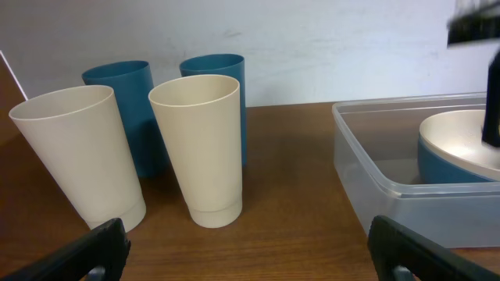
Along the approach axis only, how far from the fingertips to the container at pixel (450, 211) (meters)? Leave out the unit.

0.103

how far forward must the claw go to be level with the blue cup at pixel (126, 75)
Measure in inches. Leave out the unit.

10.1

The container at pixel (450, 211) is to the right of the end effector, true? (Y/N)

Y

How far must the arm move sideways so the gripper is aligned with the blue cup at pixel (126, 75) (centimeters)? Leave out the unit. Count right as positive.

-16.0

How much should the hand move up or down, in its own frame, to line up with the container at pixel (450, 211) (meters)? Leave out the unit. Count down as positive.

0.083

